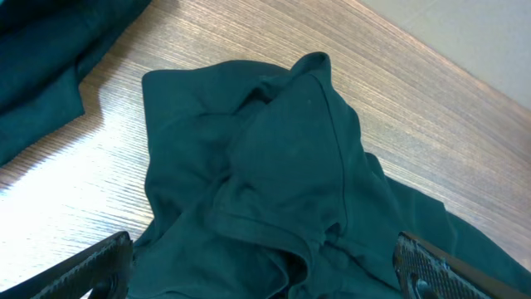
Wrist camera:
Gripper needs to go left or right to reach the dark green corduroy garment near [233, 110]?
left
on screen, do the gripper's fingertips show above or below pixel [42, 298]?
above
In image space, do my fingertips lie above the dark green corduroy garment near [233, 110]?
no
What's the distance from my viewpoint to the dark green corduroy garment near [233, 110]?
24.9 cm
